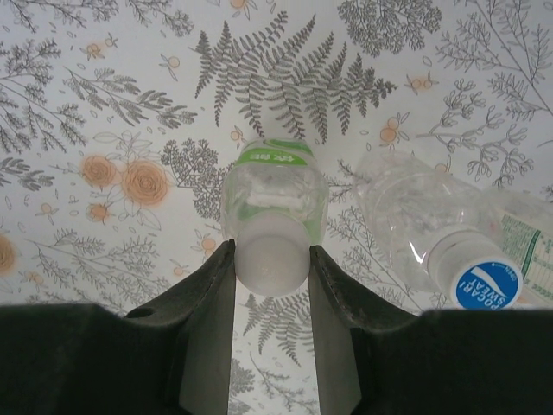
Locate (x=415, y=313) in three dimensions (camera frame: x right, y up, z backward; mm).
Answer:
(133, -104, -327)

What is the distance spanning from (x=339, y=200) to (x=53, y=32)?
10.47 inches

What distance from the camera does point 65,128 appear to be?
0.286 m

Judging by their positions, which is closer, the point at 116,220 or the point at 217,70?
the point at 217,70

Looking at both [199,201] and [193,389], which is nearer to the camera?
[193,389]

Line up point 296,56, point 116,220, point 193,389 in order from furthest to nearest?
1. point 116,220
2. point 296,56
3. point 193,389

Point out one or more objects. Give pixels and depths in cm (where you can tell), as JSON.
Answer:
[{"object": "white cap", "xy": [272, 263], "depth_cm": 13.6}, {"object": "green bottle", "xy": [275, 194], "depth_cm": 16.7}, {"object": "clear bottle", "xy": [406, 207]}]

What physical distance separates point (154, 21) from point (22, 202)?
0.663 ft

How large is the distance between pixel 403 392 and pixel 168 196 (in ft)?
0.919

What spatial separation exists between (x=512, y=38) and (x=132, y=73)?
29.4cm

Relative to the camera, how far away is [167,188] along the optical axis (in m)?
0.298

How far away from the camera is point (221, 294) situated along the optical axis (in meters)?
0.100

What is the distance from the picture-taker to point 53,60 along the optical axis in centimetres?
27.0

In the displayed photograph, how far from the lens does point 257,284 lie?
0.140 metres

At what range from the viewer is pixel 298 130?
0.279 meters

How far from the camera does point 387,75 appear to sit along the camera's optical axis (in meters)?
0.264

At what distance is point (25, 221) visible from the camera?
313 millimetres

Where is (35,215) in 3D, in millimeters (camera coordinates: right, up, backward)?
(-224, -9, -311)
